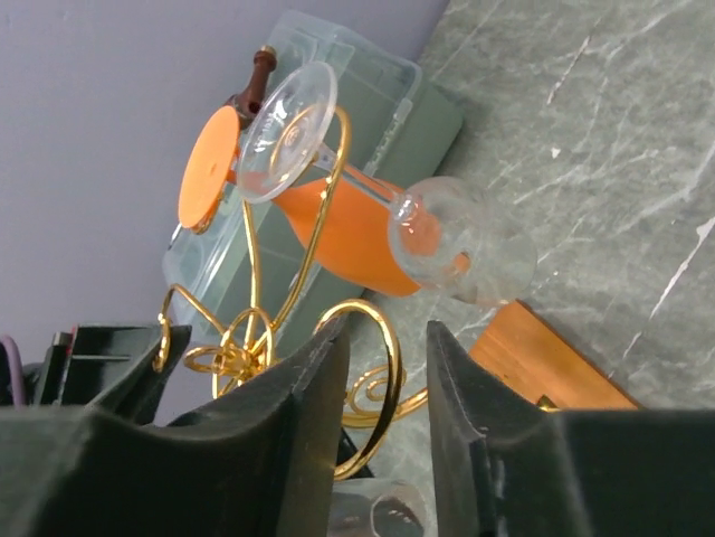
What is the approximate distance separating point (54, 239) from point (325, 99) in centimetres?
59.0

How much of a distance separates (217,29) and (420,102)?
0.288 metres

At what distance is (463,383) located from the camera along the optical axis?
0.090 m

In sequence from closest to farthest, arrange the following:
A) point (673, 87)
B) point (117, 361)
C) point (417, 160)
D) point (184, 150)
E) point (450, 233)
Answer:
point (450, 233) → point (117, 361) → point (673, 87) → point (417, 160) → point (184, 150)

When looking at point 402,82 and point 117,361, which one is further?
point 402,82

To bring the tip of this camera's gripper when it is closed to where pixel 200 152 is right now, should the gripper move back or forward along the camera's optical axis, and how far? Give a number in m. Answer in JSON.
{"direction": "forward", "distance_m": 0.166}

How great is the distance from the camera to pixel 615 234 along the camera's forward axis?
43.2 cm

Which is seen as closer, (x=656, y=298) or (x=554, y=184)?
(x=656, y=298)

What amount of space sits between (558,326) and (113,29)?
60.0 centimetres

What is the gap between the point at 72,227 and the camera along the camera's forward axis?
2.205 ft

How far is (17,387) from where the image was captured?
15.36 inches

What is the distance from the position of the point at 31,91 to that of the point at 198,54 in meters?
0.190

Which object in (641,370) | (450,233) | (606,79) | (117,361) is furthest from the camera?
(606,79)

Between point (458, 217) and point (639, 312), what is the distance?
0.246 m

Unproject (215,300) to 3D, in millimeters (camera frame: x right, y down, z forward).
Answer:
(-166, 37, 591)

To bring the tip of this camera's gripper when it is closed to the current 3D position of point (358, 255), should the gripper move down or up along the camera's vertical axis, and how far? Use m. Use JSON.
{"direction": "up", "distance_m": 0.027}

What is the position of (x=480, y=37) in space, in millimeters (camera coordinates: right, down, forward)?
(169, -315, 643)

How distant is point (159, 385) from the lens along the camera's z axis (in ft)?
1.140

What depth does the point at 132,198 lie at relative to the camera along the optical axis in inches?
27.07

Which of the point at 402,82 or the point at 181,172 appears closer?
the point at 402,82

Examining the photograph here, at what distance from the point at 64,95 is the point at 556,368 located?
24.66 inches

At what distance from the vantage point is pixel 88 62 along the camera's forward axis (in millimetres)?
595

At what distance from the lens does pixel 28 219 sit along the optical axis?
0.647m

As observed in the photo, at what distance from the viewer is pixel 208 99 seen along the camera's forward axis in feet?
2.198

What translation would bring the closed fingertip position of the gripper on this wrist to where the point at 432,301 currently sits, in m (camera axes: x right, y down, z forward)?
(0.084, 0.022, 0.439)

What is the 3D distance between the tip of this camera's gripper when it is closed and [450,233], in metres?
0.120

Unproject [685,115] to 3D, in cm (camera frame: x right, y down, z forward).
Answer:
(29.6, -13.8, 40.8)
